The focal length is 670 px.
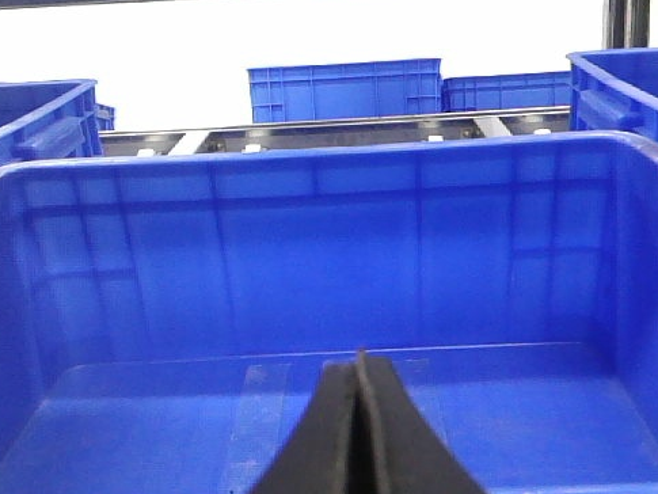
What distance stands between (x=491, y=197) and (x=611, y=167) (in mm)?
80

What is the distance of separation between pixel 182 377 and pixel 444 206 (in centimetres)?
22.8

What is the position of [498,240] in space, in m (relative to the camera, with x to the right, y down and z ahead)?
(0.120, -0.004, 0.469)

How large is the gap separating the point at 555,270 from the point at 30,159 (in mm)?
448

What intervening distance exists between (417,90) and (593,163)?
1.10m

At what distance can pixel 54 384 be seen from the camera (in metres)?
0.50

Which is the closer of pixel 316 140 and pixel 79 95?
pixel 79 95

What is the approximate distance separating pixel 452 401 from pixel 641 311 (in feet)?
0.44

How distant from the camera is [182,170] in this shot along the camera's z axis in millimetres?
453

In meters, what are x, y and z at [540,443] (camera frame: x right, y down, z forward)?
(0.130, 0.121, 0.414)

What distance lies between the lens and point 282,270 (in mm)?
482

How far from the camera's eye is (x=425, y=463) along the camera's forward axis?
8.1cm

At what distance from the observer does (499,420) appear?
0.43 m

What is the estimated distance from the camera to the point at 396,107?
151.3 cm

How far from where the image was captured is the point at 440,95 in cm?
150.4

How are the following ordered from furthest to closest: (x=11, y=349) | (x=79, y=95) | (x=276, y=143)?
(x=276, y=143) > (x=79, y=95) > (x=11, y=349)

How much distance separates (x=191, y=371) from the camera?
50.5 centimetres

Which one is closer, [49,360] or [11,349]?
[11,349]

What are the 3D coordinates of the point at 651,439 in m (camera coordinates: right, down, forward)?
(0.197, 0.117, 0.409)

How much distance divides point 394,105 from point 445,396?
113.9cm

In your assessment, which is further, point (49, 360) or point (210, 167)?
point (49, 360)

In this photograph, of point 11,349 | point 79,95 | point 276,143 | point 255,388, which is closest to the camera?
point 11,349

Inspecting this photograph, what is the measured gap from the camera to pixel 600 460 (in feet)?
1.31
